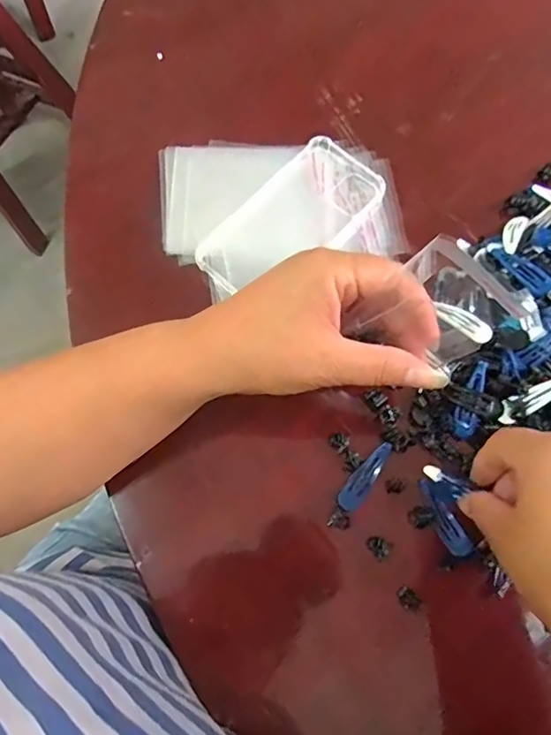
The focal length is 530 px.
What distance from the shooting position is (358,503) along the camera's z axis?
1.041 feet

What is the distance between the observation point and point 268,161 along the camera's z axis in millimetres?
375

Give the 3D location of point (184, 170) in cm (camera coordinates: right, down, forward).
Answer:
(-6.5, -13.9, 37.7)

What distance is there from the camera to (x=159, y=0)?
43.4 cm

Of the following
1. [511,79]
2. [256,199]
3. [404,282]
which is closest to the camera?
[404,282]

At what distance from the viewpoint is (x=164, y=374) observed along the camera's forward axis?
10.63 inches

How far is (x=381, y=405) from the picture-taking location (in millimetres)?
330

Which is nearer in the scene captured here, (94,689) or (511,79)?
(94,689)

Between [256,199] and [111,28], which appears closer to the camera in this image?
[256,199]

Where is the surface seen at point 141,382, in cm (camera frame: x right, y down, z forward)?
(-6.8, 0.7, 27.2)

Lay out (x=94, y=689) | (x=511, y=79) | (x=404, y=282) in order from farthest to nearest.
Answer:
(x=511, y=79)
(x=404, y=282)
(x=94, y=689)

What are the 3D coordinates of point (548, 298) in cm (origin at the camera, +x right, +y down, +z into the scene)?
(16.4, -4.2, 32.0)

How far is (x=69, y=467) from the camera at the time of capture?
0.952 feet

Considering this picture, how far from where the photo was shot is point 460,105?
406mm

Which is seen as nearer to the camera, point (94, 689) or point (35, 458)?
point (94, 689)

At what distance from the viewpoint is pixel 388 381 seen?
0.870 feet

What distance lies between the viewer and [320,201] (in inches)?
14.80

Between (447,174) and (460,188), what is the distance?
1.5cm

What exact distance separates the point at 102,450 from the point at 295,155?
24.1cm

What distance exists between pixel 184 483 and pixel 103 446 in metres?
0.066

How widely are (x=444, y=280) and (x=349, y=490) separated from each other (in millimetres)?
151

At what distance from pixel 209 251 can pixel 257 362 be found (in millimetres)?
132

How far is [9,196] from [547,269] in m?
1.525
